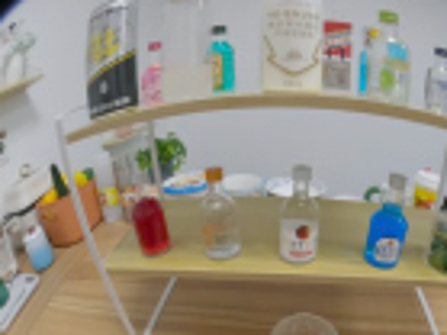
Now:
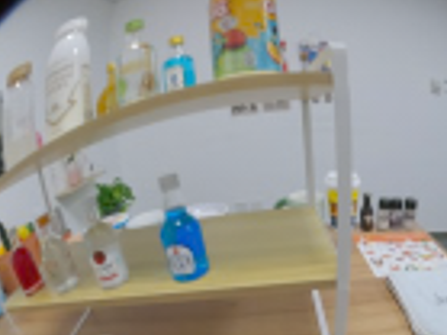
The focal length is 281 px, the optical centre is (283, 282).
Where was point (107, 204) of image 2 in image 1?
[159, 158]
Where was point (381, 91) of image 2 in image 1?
hidden
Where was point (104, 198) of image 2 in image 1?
[156, 151]
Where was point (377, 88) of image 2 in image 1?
hidden
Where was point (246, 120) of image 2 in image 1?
hidden
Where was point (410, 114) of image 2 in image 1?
out of view
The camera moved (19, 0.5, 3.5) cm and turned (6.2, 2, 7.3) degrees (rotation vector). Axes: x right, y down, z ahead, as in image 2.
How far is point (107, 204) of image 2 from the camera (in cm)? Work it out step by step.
Match in image 1: (159, 158)
Lens distortion: too large to triangulate
Estimated depth ≈ 126.7 cm
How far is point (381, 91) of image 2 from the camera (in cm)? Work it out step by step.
Match in image 1: hidden, so can't triangulate
Estimated depth ≈ 157.3 cm
